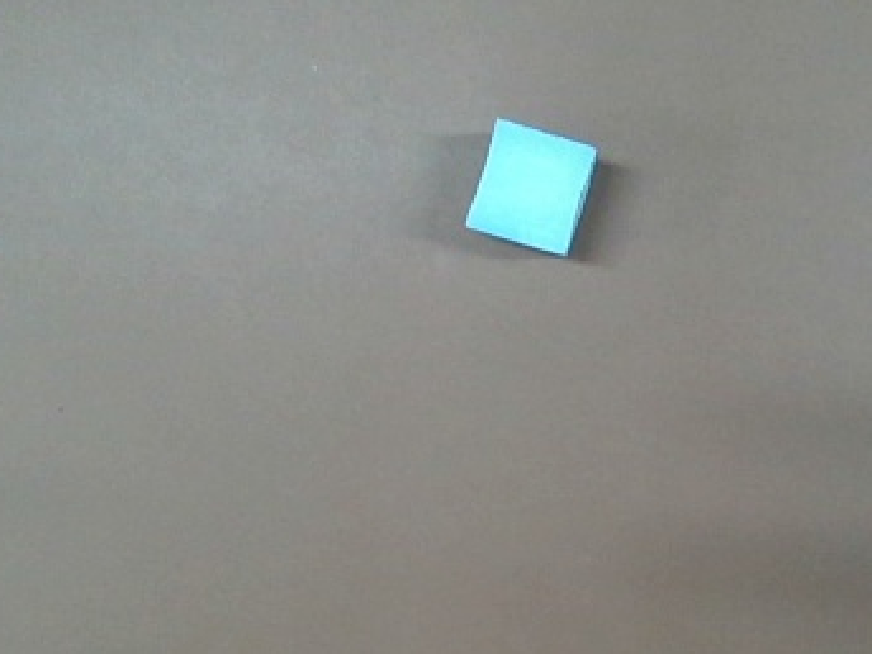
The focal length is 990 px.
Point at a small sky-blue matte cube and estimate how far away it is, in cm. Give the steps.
Location: (536, 178)
Edges: (515, 243), (547, 136)
Span in pixels = √((547 - 515)² + (243 - 136)²) = 112 px
True span ≈ 6.0 cm
Depth = focal length × true span / span in pixels = 990 × 6.0 / 112 = 53.0 cm
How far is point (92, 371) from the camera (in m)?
0.624
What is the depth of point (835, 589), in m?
0.636
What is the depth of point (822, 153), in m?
0.592
